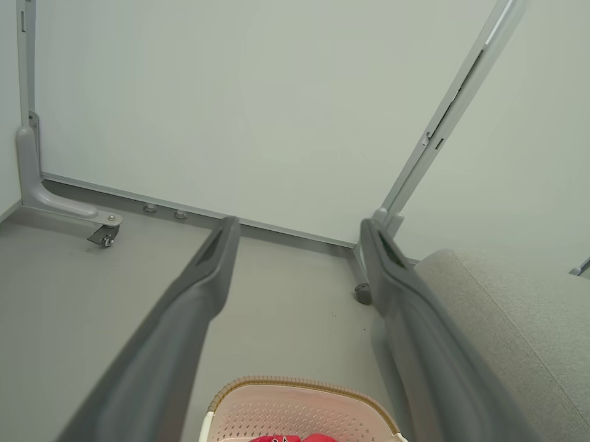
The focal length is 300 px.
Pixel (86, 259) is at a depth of 69.7 centimetres.
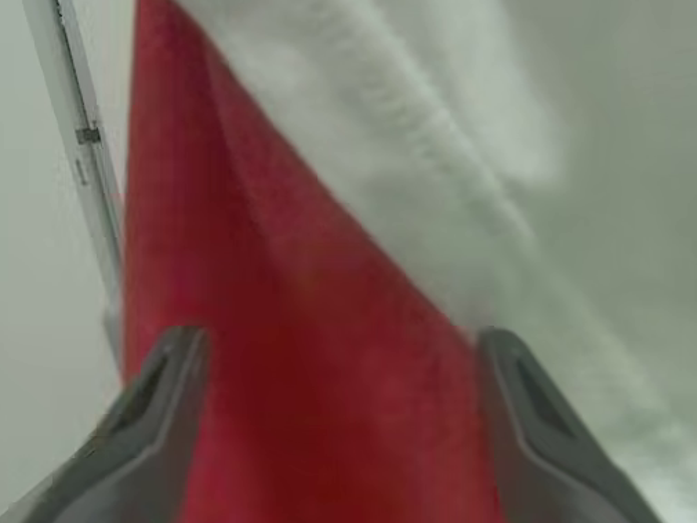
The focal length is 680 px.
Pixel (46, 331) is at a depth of 89.2 centimetres.
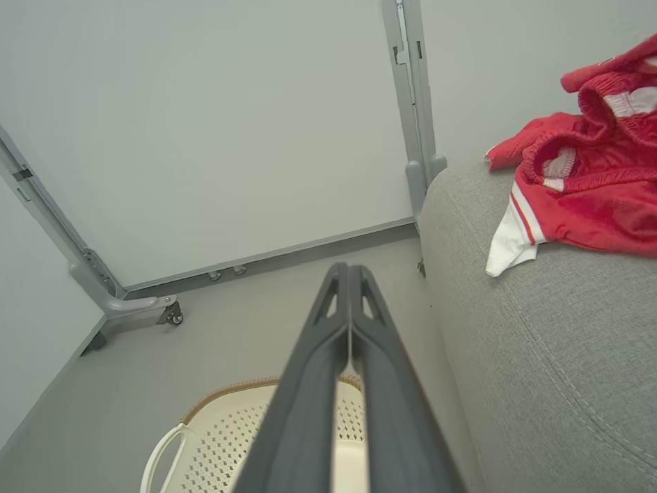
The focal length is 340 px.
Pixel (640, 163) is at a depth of 26.4 centimetres.
